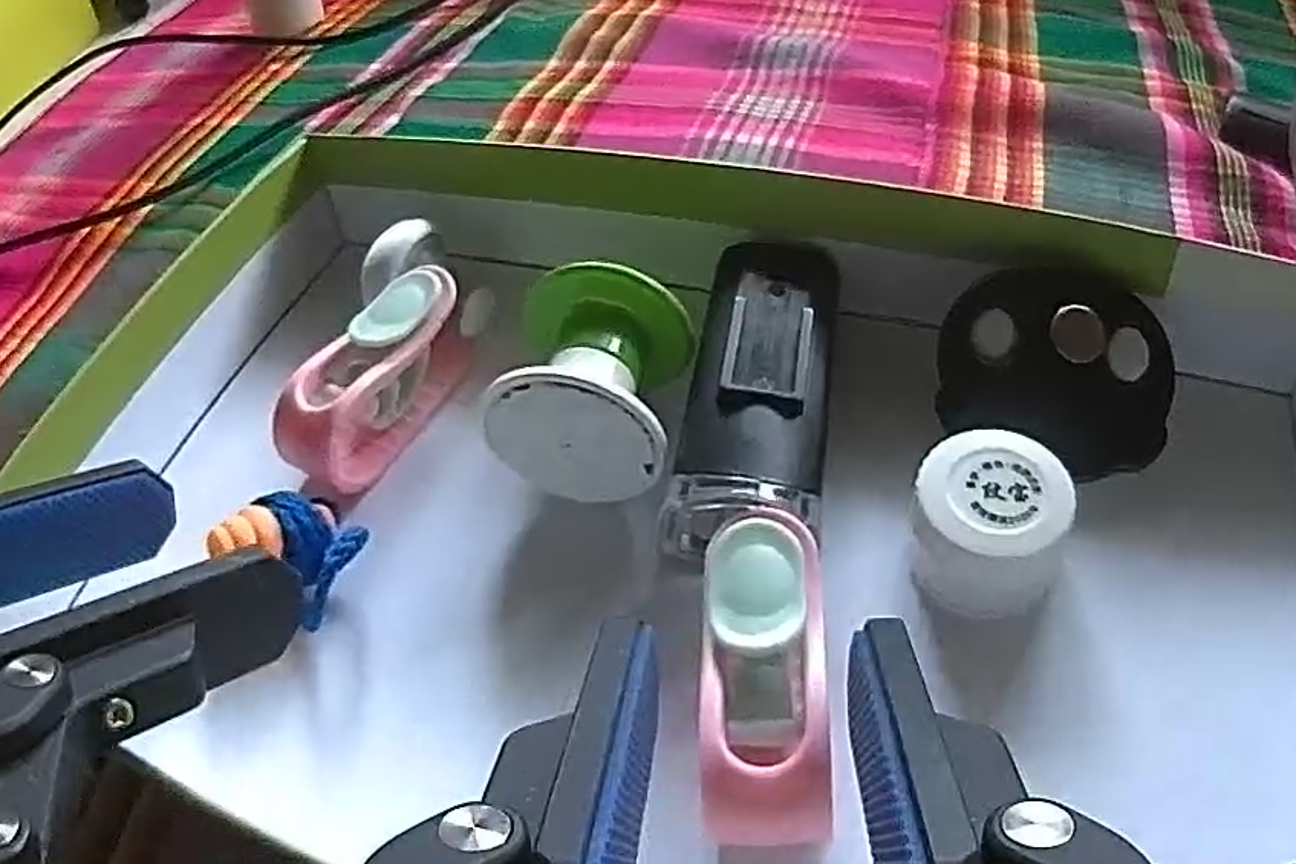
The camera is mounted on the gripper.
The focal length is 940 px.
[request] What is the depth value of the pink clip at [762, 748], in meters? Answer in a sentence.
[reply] The pink clip at [762, 748] sits 0.122 meters from the camera.
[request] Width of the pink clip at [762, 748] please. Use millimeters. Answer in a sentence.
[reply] The width across the pink clip at [762, 748] works out to 17 millimeters.
